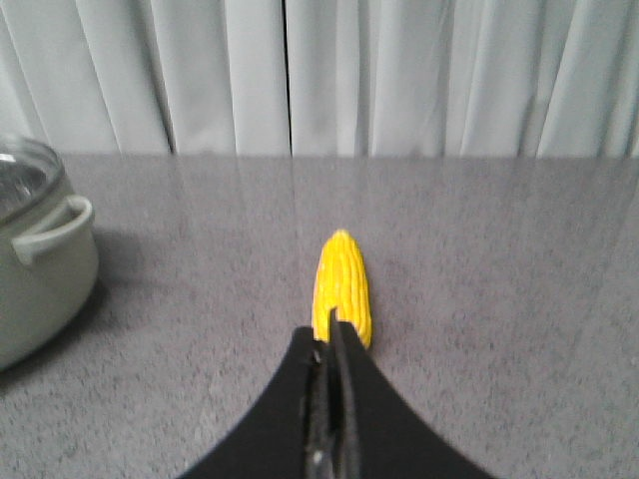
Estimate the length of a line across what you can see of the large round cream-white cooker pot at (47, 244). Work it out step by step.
Physical size ≈ 17.3 cm
Edges: (48, 149), (48, 337)
Size in pixels = 337 - 149 = 188 px
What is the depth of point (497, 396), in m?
0.391
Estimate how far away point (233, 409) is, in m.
0.386
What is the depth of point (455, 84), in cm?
71.0
